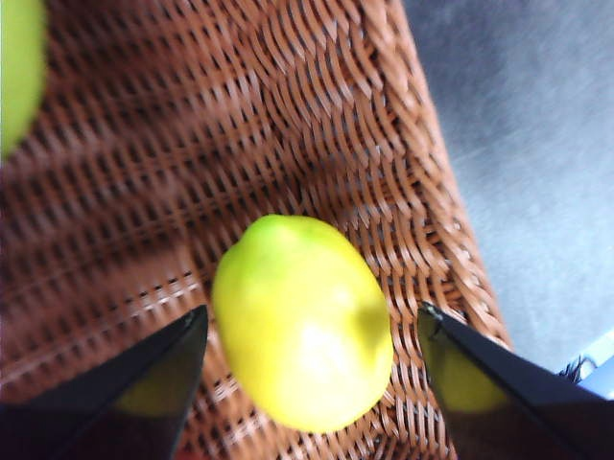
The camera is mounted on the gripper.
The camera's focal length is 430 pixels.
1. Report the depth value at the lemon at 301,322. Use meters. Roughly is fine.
about 0.12 m
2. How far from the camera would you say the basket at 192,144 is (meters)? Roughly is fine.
about 0.16 m
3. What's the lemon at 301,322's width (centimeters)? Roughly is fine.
about 5 cm
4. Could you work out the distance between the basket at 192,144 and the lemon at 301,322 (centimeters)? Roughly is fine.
about 8 cm
